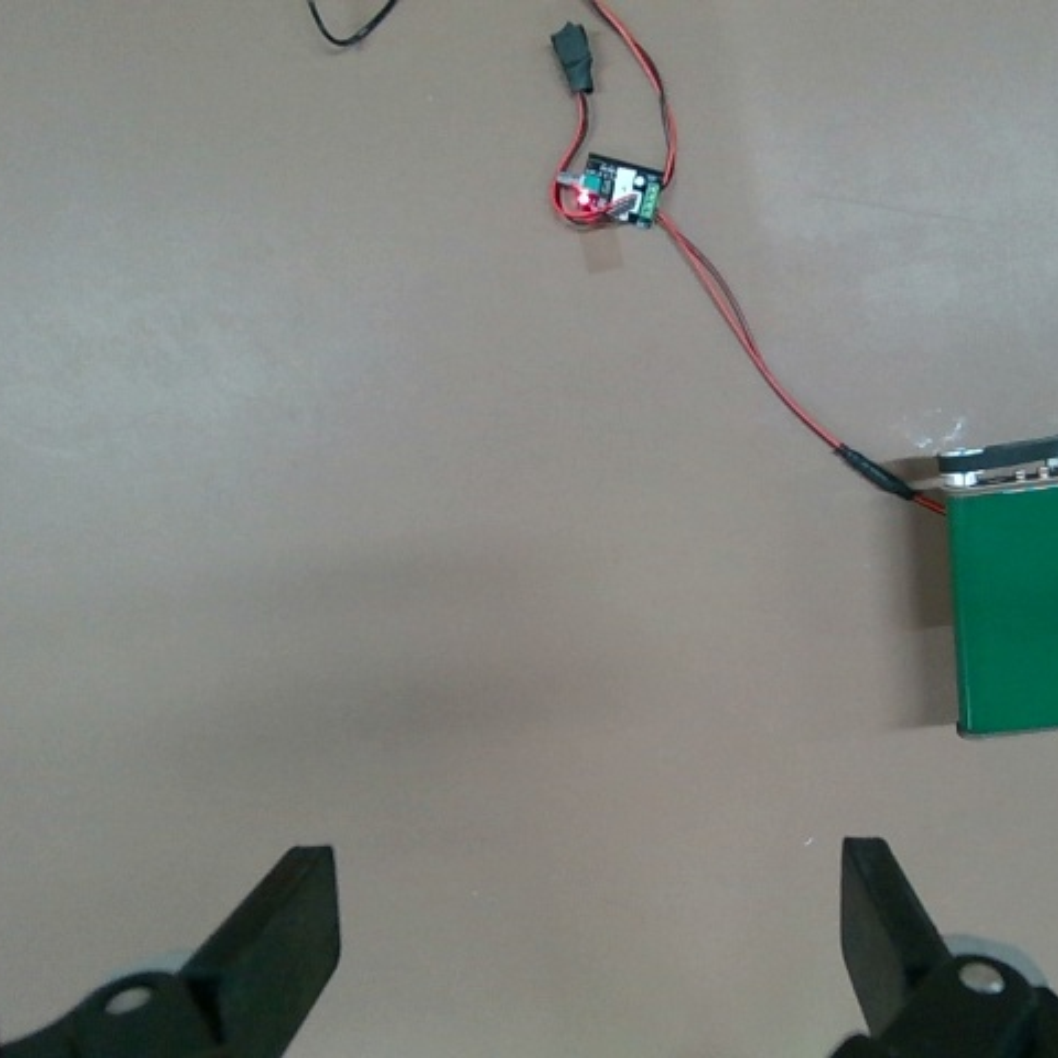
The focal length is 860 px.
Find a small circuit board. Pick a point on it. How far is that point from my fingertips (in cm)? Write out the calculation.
Where the fingertips would meet: at (594, 861), depth ≈ 16.4 cm
Small circuit board: at (624, 188), depth ≈ 52.8 cm
Forward = object depth - fingertip depth = 52.8 - 16.4 = 36.4 cm
Right of the fingertips ≈ -0.4 cm
Down from the fingertips ≈ -27.9 cm
Total distance = √(forward² + right² + down²) = √(36.4² + (-0.4)² + (-27.9)²) = 45.9 cm
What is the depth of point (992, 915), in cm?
62.3
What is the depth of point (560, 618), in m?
0.593
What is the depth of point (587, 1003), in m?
0.648
